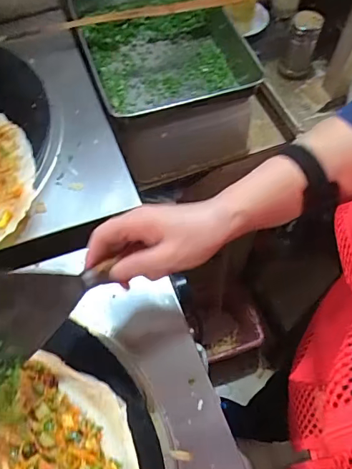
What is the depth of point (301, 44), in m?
0.717
